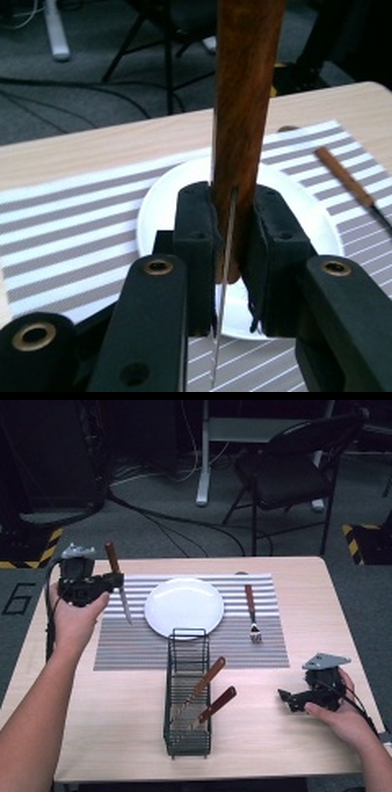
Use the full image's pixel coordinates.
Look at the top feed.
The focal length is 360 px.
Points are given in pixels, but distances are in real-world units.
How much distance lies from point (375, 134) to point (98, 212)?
39.8 centimetres

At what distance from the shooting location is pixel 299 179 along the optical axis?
1.388ft

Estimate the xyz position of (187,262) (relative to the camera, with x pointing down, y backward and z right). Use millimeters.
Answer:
(14, -77, -2)

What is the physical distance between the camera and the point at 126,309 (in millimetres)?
60

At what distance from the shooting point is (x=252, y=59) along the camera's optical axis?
69 mm

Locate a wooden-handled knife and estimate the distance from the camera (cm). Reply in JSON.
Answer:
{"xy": [244, 105], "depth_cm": 7.5}

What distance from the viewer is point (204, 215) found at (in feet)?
0.29

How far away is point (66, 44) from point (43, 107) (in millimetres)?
381

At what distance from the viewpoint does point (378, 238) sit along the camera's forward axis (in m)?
0.39

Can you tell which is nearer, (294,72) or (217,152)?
(217,152)

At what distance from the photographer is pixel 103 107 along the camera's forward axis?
4.596 ft

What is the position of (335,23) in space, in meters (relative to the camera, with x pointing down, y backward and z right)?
(-0.699, -1.426, 0.566)

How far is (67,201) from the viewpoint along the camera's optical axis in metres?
0.35

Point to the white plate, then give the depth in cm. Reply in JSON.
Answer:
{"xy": [167, 199], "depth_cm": 35.8}

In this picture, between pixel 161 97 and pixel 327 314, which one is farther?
pixel 161 97

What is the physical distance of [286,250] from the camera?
7.8cm

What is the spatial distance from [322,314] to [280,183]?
0.34 m

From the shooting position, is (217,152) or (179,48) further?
(179,48)

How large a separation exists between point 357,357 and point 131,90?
1.53 meters
